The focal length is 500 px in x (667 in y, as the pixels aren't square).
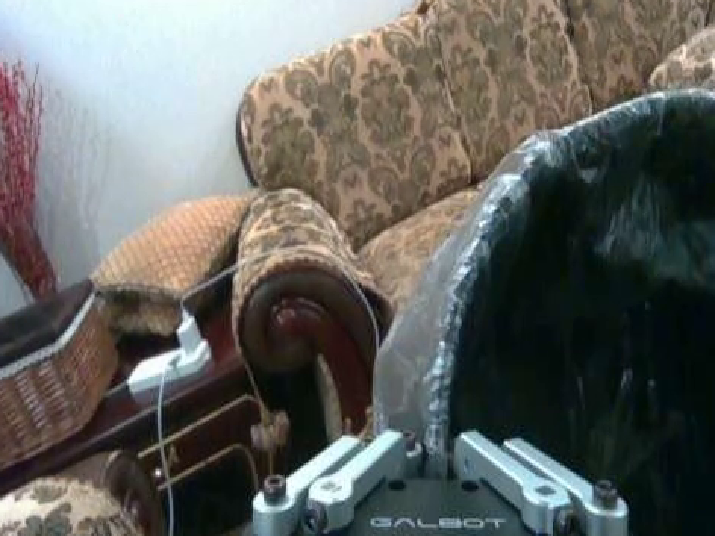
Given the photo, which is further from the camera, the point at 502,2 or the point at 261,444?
the point at 502,2

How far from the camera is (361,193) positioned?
1.757 metres

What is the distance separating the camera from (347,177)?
1.752 m

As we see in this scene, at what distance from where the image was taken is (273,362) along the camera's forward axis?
49.40 inches

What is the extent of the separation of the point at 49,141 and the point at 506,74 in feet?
5.561

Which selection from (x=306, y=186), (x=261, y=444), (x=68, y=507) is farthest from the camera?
(x=306, y=186)

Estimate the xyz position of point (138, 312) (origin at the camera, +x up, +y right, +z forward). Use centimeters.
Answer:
(-10.4, -68.1, 159.4)

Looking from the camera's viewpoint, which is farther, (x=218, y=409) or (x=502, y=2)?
(x=502, y=2)

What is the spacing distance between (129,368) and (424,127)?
1128mm

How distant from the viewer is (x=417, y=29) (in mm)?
1782

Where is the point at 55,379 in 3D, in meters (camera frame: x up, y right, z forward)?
(-0.208, -0.750, 1.283)

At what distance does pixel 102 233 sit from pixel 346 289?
1.203 metres

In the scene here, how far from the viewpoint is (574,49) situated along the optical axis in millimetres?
1838

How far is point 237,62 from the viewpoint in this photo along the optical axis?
6.331 feet

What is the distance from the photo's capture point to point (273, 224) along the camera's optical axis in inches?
57.50

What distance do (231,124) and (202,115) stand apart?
108mm

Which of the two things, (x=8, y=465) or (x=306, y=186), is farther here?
(x=306, y=186)

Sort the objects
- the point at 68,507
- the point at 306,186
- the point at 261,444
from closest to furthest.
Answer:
the point at 68,507, the point at 261,444, the point at 306,186

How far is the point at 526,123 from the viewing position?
1.813m

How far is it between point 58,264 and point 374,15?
56.30 inches

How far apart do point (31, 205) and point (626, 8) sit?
2.254m

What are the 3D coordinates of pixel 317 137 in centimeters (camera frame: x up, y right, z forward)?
(34.4, -13.8, 173.5)

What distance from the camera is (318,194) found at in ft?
5.730
